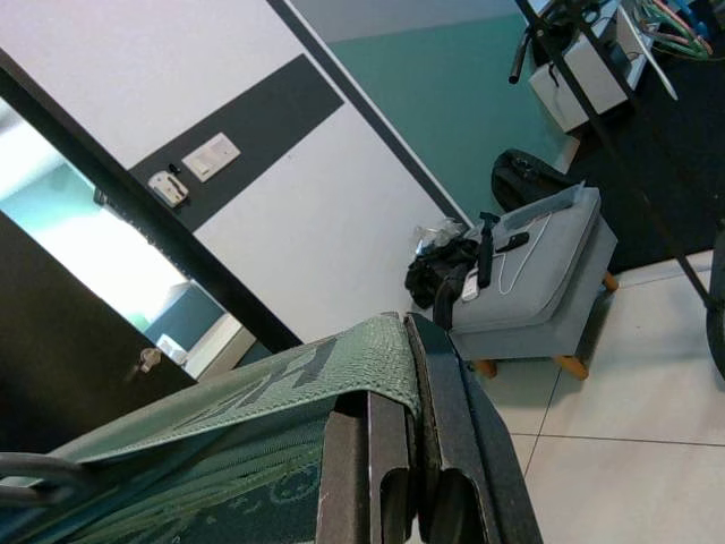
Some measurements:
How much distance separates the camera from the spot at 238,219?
1.226 metres
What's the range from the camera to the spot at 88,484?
0.168 metres
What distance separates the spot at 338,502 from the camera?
0.066 metres
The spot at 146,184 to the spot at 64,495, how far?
1.064 metres
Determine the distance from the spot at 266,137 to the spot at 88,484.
1.267 metres
